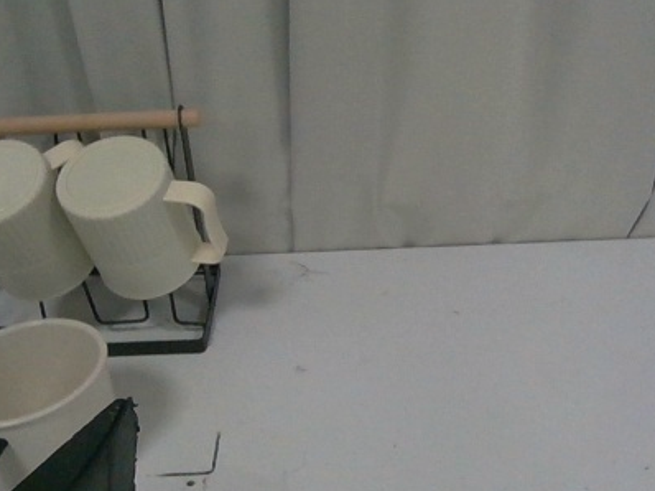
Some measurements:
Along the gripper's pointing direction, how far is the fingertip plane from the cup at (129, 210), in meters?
Approximately 0.301 m.
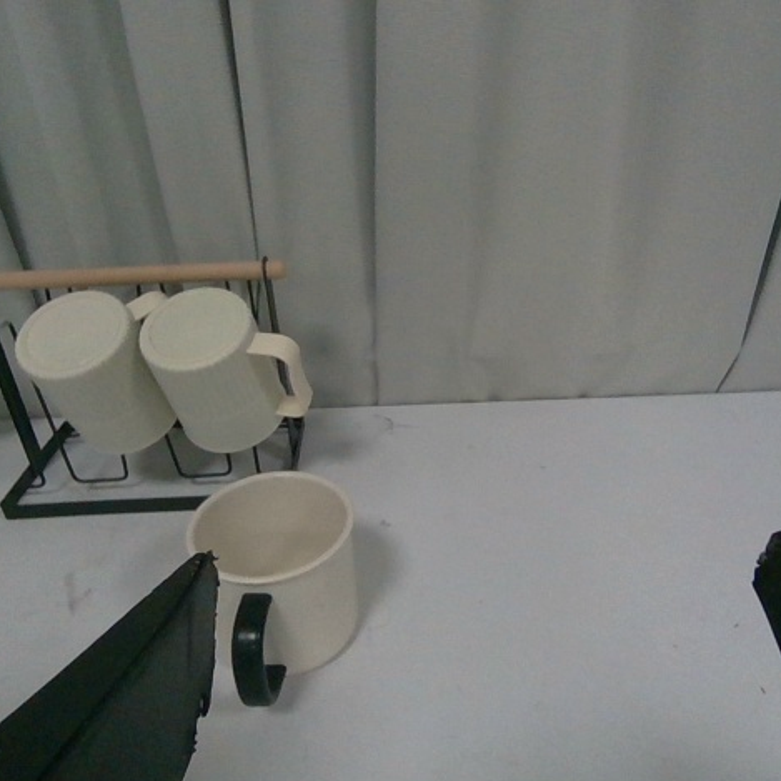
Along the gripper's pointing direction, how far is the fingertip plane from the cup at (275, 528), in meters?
Approximately 0.266 m.
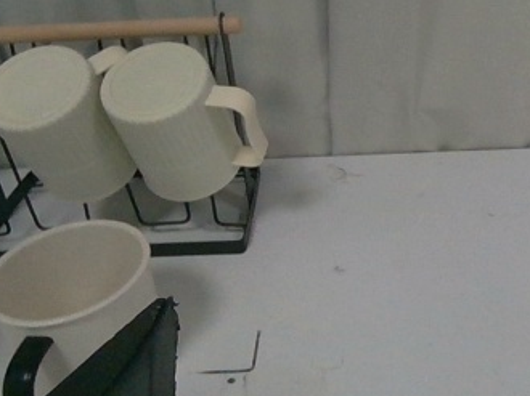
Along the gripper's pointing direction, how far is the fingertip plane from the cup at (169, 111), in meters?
Approximately 0.303 m.
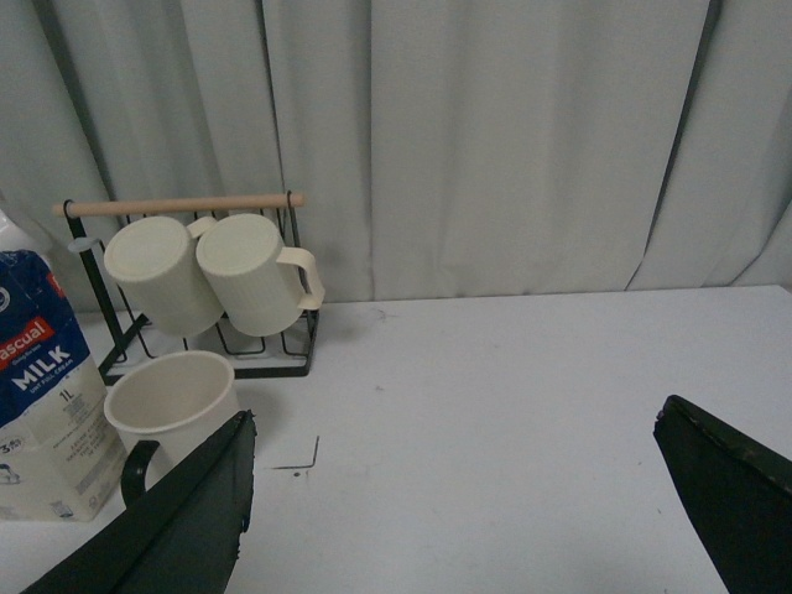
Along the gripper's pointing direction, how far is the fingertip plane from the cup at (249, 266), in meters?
Approximately 0.304 m.
